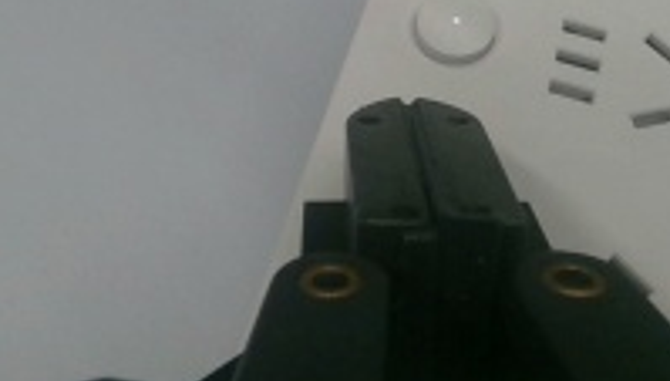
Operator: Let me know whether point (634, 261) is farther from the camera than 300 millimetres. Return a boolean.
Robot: False
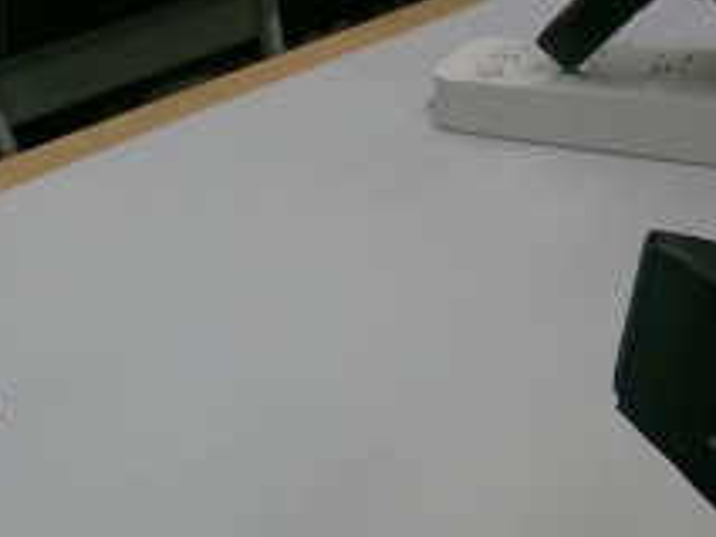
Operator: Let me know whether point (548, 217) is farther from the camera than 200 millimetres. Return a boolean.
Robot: True
